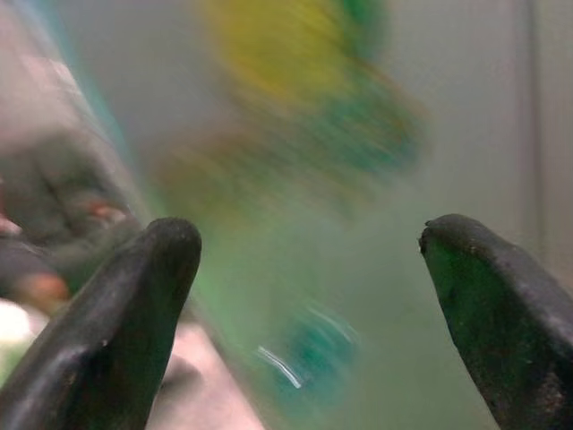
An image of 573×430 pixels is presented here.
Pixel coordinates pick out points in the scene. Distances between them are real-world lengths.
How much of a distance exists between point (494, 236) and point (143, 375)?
0.080 metres

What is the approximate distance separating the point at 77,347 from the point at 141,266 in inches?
0.72

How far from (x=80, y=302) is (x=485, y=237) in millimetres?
83

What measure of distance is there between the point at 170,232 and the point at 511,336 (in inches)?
2.96

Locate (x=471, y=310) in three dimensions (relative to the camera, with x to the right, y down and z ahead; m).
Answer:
(0.041, 0.022, 0.079)

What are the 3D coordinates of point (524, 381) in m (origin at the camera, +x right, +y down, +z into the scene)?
(0.042, 0.030, 0.063)

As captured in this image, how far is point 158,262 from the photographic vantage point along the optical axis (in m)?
0.075

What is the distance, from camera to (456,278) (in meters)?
0.085

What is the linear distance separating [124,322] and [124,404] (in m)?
0.016

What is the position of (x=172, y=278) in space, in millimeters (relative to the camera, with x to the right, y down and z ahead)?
(-27, 15, 84)

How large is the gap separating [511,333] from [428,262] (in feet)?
0.122

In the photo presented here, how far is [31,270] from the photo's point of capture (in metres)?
0.915

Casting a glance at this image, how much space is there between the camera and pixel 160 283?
0.252ft

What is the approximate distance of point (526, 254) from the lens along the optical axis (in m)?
0.074

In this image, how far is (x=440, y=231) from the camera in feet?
0.305

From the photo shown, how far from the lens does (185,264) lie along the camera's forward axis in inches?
3.65

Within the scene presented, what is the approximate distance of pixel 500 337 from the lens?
69mm

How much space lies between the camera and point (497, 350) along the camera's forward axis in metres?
0.070
